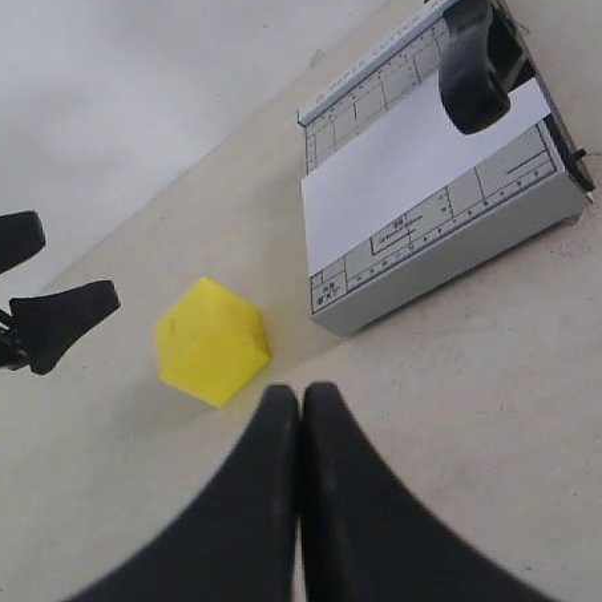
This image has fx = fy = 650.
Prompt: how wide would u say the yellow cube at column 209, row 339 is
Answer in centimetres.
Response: about 8.7 centimetres

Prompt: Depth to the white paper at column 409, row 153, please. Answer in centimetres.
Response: about 43.2 centimetres

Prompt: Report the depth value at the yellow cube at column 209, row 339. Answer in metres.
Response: about 0.470 metres

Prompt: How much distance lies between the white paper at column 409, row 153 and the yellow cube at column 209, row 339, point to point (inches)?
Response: about 7.5 inches

